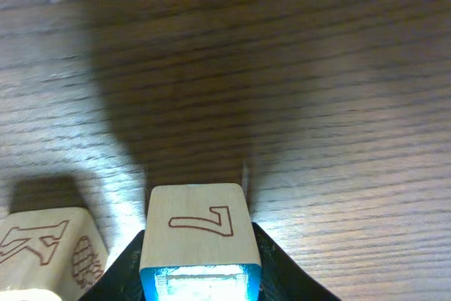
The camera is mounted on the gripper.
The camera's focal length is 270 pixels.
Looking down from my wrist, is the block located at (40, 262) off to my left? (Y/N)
Y
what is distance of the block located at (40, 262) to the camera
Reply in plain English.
Estimated at 0.077 meters.
